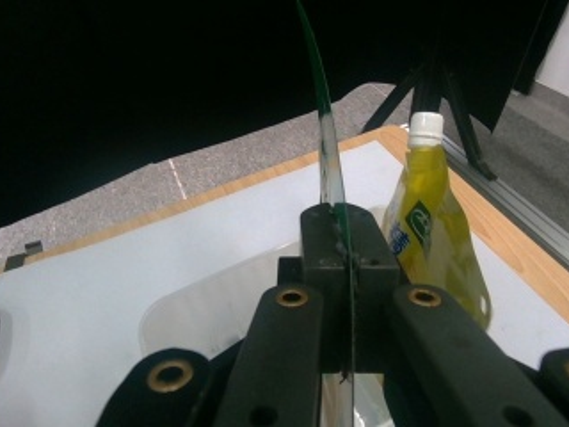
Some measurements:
Input: If I drew a straight line from the yellow squeeze bottle seen at 429,230 to the container seen at 191,312, how long would it be in inches? Leave out the unit.
Output: 7.9
Input: If I drew a straight line from point 232,271 to point 166,102, how long would it be in inches? Leave out the unit.
Output: 40.5
Input: If I drew a straight line from point 505,308 to point 171,180, how long would it be in inches? Leave out the unit.
Output: 52.1
